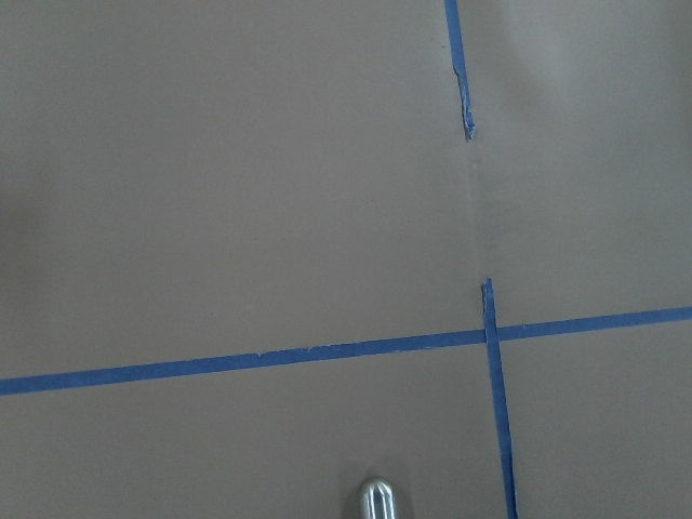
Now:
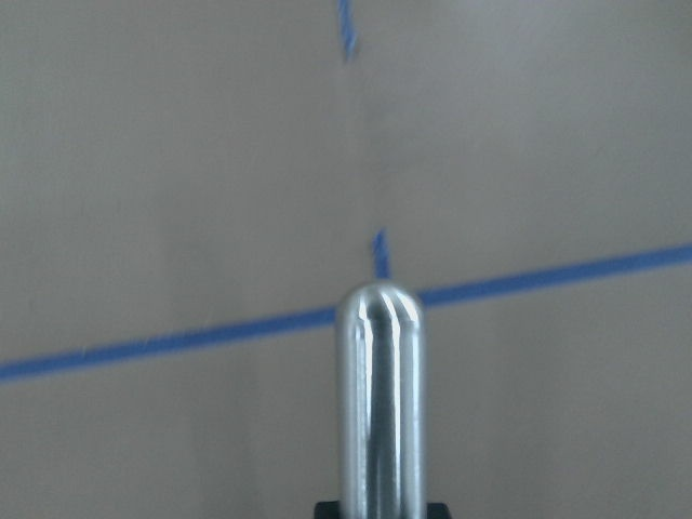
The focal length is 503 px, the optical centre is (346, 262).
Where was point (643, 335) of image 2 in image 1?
out of view
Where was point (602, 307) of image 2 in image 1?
out of view
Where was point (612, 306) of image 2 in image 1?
out of view
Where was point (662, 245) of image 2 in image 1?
out of view
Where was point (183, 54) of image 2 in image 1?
out of view
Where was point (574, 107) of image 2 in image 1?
out of view
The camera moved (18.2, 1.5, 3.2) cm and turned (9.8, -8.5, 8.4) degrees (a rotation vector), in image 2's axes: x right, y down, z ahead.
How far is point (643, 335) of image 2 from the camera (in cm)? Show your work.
Same point in image 1: out of view, so can't triangulate
Depth by eye ≈ 30.6 cm
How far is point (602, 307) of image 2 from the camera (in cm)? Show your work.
Same point in image 1: out of view, so can't triangulate
Depth by eye ≈ 31.1 cm
